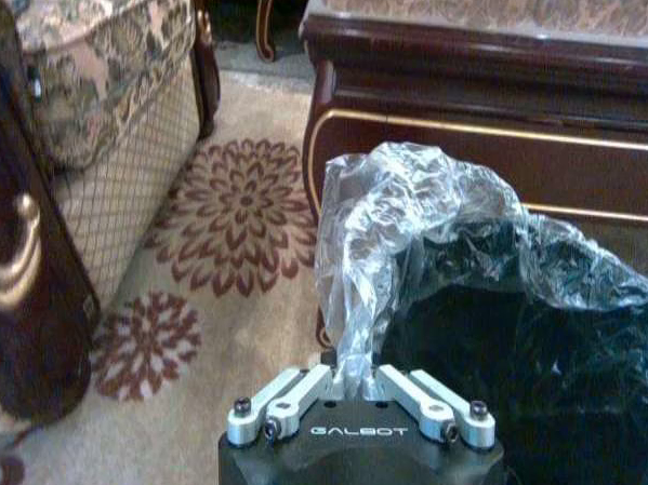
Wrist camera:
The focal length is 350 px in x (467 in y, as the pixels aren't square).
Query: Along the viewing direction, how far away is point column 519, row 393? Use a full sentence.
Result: In this image, the depth of point column 519, row 393 is roughly 9.8 inches.
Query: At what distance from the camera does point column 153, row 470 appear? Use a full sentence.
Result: The distance from the camera to point column 153, row 470 comes out to 23.7 inches.
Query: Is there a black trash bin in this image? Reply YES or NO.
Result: YES
